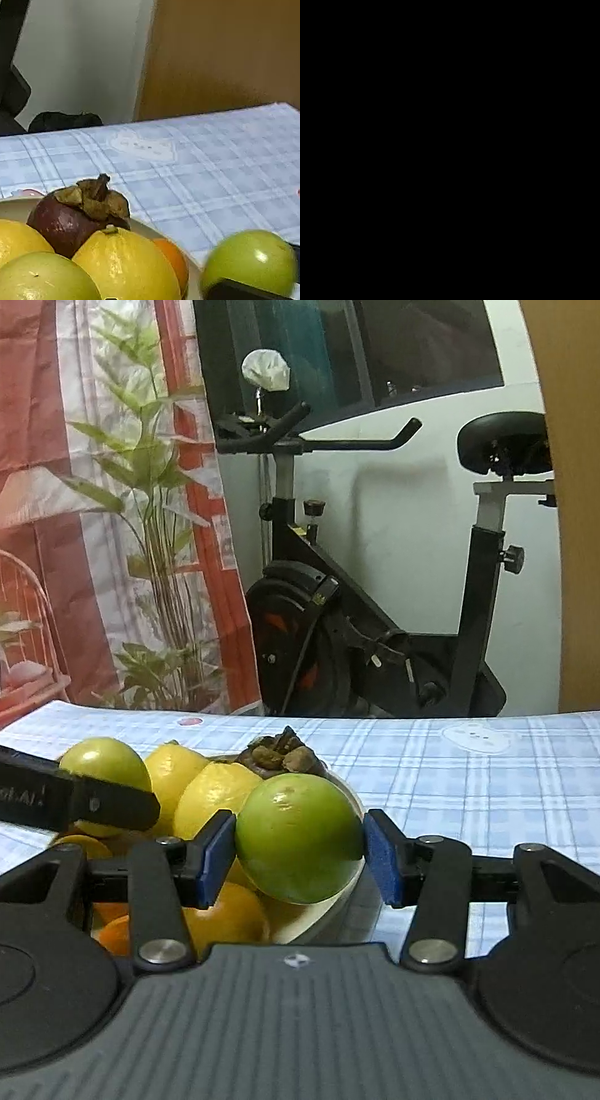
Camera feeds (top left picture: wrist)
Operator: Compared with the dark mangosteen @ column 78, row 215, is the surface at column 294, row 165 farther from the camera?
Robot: yes
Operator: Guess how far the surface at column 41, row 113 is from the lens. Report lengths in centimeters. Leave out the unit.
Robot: 124.3
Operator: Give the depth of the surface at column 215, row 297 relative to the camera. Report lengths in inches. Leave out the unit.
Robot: 6.8
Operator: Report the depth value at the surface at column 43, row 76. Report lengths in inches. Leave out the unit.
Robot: 46.8
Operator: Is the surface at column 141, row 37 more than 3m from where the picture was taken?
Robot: no
